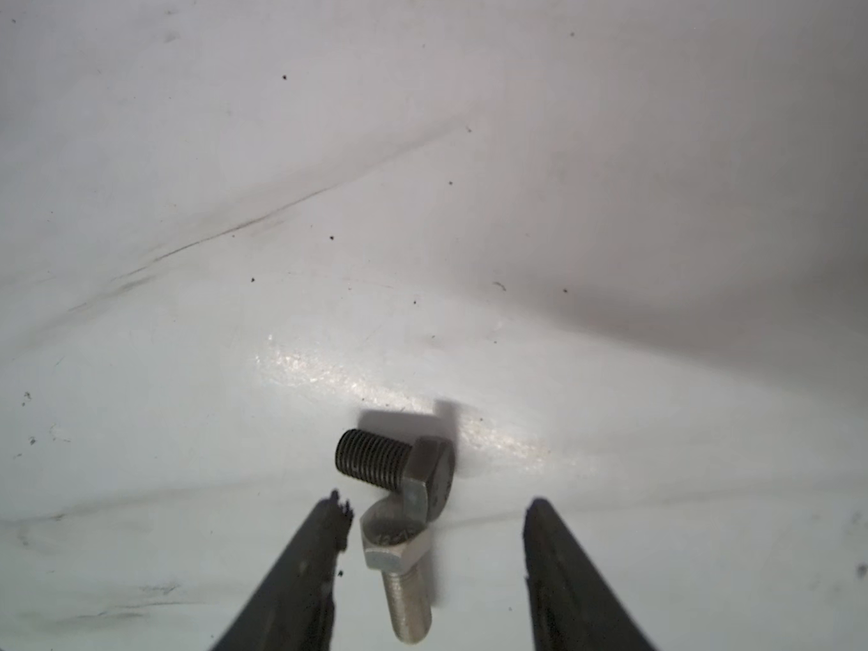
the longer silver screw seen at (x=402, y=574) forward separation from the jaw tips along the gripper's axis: 26 millimetres.
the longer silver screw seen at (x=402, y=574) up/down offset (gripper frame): Down: 60 millimetres.
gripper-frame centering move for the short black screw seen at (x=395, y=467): Left: 10 millimetres; down: 29 millimetres.
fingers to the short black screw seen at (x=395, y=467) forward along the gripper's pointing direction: 40 millimetres.
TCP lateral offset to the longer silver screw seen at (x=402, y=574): Left: 8 millimetres.
